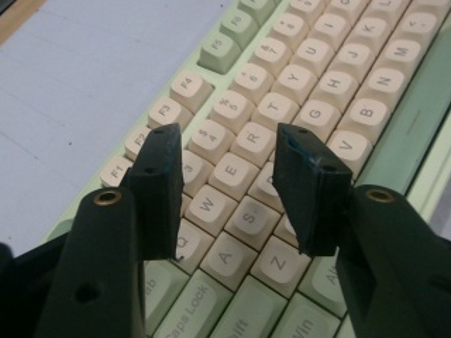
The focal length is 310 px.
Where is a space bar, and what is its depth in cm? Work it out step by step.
Position in the image: (393, 162)
Opposite edges: (410, 84), (449, 103)
Span in pixels = sqrt((449 - 410)^2 + (103 - 84)^2) = 43 px
Real span ≈ 1.8 cm
Distance from the camera = focal length * real span / span in pixels = 310 * 1.8 / 43 = 13.0 cm
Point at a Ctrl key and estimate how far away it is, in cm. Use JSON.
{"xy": [195, 313], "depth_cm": 11.5}
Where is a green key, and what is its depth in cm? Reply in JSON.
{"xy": [252, 311], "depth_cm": 11.0}
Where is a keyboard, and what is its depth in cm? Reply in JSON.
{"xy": [367, 71], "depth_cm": 14.7}
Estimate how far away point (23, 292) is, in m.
0.064
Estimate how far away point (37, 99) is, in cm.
25.0
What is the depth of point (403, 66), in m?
0.140
